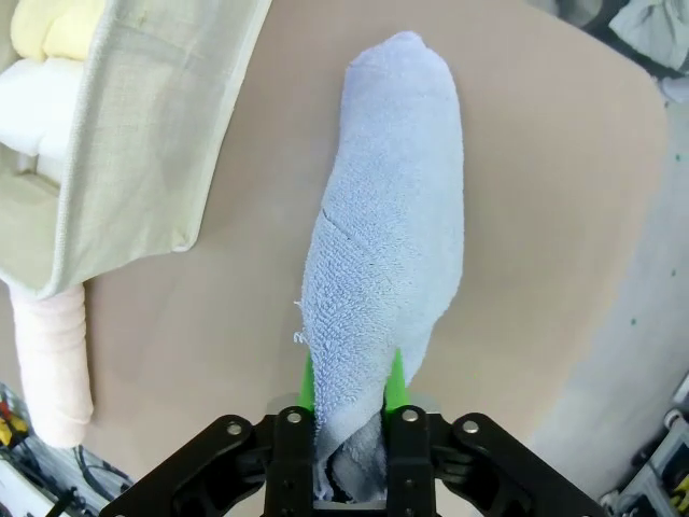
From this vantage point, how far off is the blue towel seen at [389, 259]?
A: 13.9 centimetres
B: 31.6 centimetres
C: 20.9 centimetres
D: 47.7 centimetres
A
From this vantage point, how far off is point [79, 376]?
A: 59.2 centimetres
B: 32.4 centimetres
B
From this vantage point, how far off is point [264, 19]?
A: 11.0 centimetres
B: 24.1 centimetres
B
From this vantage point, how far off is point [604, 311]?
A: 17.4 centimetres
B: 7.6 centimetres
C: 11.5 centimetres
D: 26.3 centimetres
D
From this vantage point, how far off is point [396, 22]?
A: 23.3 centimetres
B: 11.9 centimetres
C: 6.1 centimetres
A
